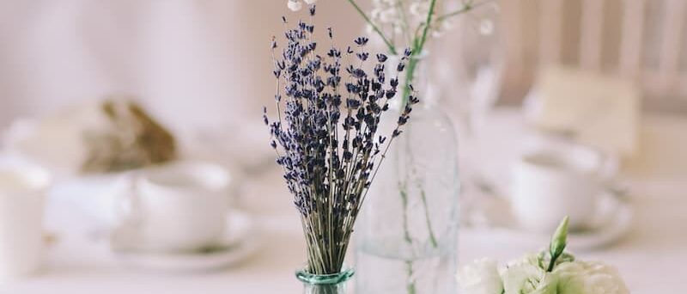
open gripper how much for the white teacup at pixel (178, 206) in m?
0.09 m
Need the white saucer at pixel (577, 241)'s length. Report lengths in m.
0.15 m
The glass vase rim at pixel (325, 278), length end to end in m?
0.04 m
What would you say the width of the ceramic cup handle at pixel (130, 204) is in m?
0.02 m
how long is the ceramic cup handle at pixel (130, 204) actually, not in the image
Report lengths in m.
0.05 m
